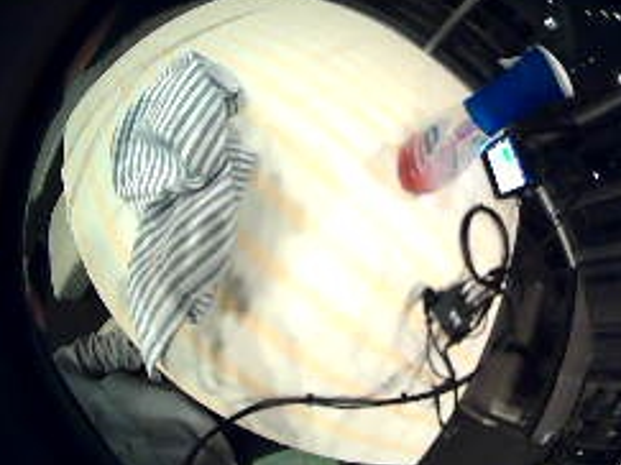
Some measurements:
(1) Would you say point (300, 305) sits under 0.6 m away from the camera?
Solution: Yes
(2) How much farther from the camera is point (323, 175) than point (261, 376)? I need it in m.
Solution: 0.063 m
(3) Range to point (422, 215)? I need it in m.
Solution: 0.279 m
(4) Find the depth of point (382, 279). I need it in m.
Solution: 0.253 m
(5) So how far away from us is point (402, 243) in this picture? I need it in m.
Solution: 0.266 m
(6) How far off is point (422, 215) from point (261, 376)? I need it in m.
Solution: 0.312 m
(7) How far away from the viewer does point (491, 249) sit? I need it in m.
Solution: 0.283 m
